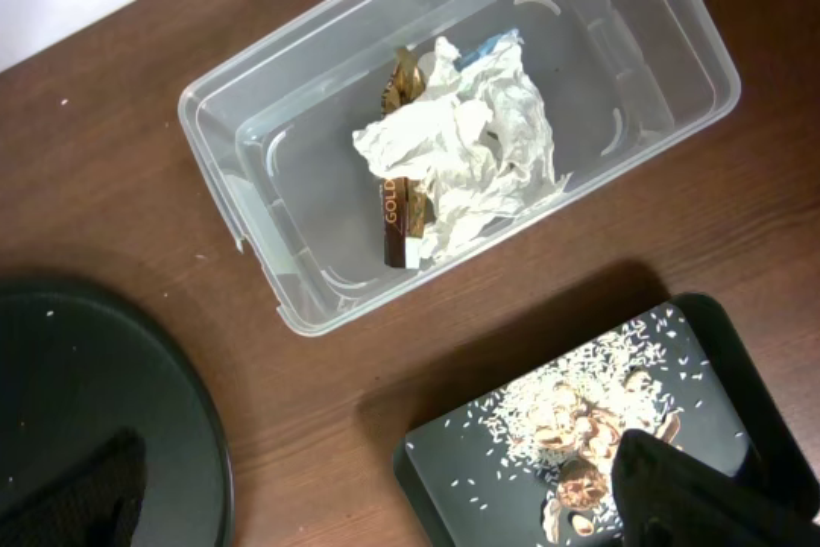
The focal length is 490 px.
Prompt: Give the horizontal offset in the image from the fingertips to the black tray at (734,435). [inches] Positive means right.
Response: +11.0

Prompt: tcp to the black tray at (734,435) along the approach axis, how far
[inches]
Response: 8.9

